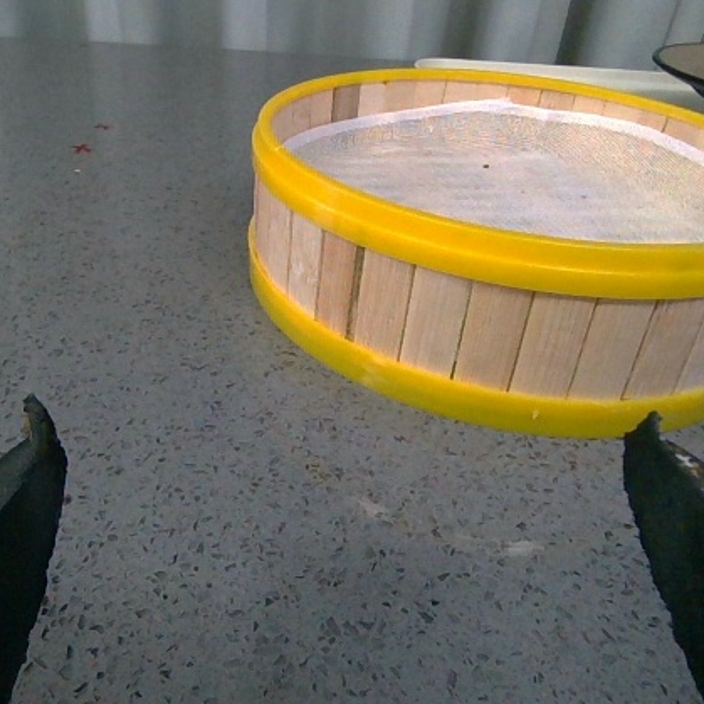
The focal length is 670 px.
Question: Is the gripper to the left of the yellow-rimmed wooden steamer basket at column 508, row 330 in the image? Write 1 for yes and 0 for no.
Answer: 1

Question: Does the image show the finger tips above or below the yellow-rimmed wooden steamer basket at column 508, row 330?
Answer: below

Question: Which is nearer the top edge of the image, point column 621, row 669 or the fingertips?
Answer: the fingertips

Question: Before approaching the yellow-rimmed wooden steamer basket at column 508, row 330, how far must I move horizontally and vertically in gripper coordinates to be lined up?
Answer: right by 6.0 cm and down by 3.5 cm

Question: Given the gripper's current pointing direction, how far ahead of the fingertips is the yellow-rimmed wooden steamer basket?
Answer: 9.3 cm

